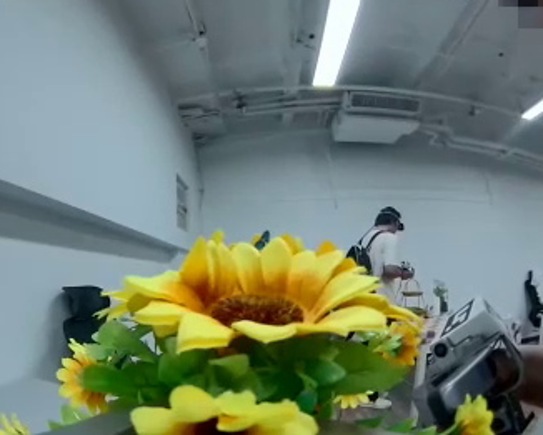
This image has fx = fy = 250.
The camera sees the spot at <390, 80> at a depth of 2.98 m.
In the depth comparison of the spot at <207, 199> and the spot at <80, 210>, the closer one is the spot at <80, 210>.
When the spot at <393, 420> and the spot at <300, 230> are compared by camera distance, the farther is the spot at <300, 230>.
